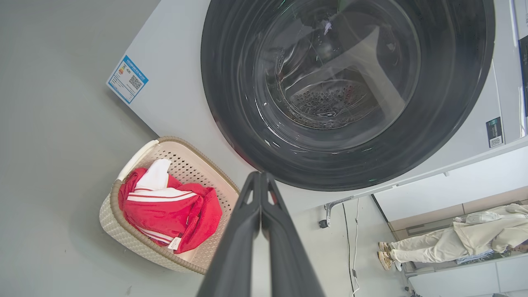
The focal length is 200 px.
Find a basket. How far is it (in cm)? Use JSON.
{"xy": [193, 168], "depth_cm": 46.0}
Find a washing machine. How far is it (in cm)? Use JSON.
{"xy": [349, 95], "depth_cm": 38.7}
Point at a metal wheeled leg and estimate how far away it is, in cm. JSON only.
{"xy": [323, 223], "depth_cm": 113.6}
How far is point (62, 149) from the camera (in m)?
0.36
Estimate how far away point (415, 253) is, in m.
2.54
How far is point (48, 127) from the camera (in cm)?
35.2
